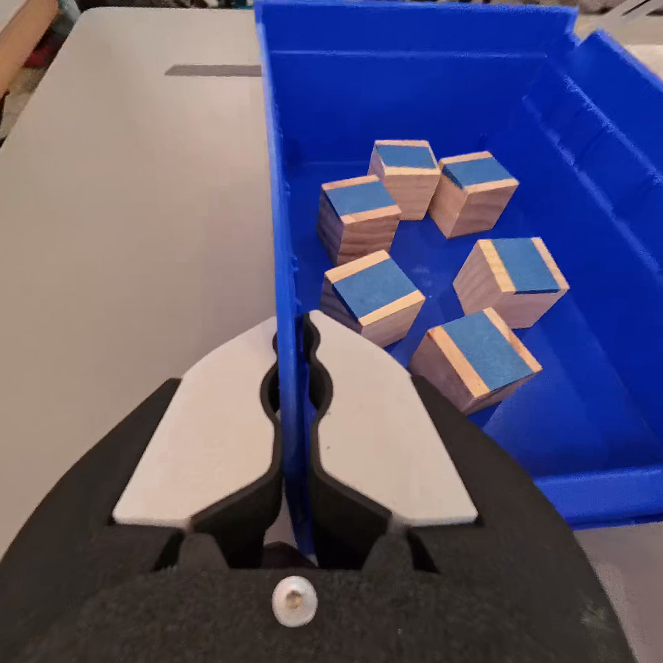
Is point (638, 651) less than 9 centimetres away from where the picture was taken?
No
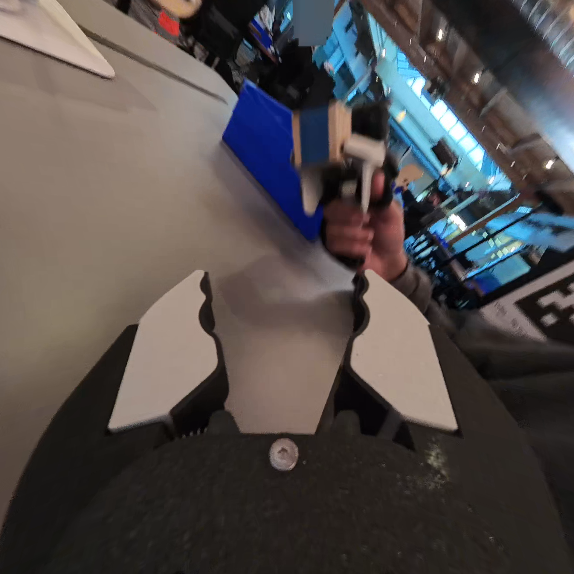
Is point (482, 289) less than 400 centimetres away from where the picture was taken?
Yes
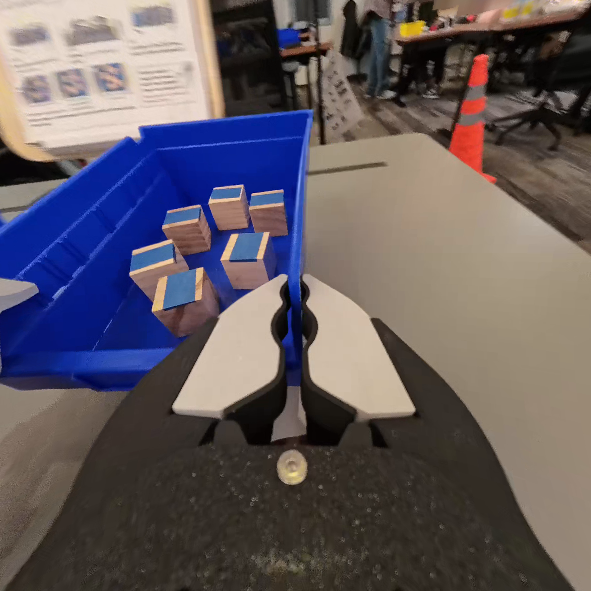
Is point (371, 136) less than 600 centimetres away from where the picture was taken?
Yes
